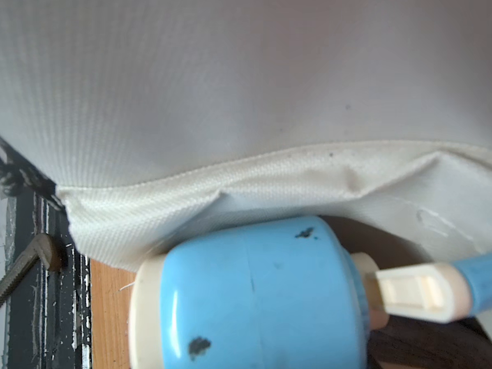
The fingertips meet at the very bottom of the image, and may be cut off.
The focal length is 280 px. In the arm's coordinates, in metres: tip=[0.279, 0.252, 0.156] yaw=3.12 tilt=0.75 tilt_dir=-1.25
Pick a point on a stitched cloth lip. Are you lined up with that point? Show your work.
Stitched cloth lip: at (252, 172)
Where the gripper would land, going straight down: (256, 366)
Offset right in the picture ≈ 0.009 m
Offset up in the picture ≈ 0.053 m
Picture right, in the arm's axes = (cos(yaw), sin(yaw)) = (cos(3.12), sin(3.12)) = (-1.000, 0.022)
Picture up, in the arm's axes = (-sin(yaw), cos(yaw)) = (-0.022, -1.000)
Move = offset right × picture right + offset up × picture up = 0.009 × (-1.000, 0.022) + 0.053 × (-0.022, -1.000) = (-0.010, -0.053) m
Goal = tip + move = (0.279, 0.252) + (-0.010, -0.053) = (0.269, 0.199) m
Length of the move = √((-0.010)² + (-0.053)²) = 0.054 m
Lined up (within 0.02 m)? 0.054 ≥ 0.02, so no
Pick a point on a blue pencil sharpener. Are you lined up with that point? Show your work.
Blue pencil sharpener: at (252, 322)
Where the gripper would land, going straight down: (256, 366)
Offset right in the picture ≈ 0.008 m
Offset up in the picture ≈ 0.017 m
Picture right, in the arm's axes = (cos(yaw), sin(yaw)) = (cos(3.12), sin(3.12)) = (-1.000, 0.022)
Picture up, in the arm's axes = (-sin(yaw), cos(yaw)) = (-0.022, -1.000)
Move = offset right × picture right + offset up × picture up = 0.008 × (-1.000, 0.022) + 0.017 × (-0.022, -1.000) = (-0.008, -0.017) m
Goal = tip + move = (0.279, 0.252) + (-0.008, -0.017) = (0.271, 0.235) m
Length of the move = √((-0.008)² + (-0.017)²) = 0.019 m
Lined up (within 0.02 m)? 0.019 < 0.02, so yes
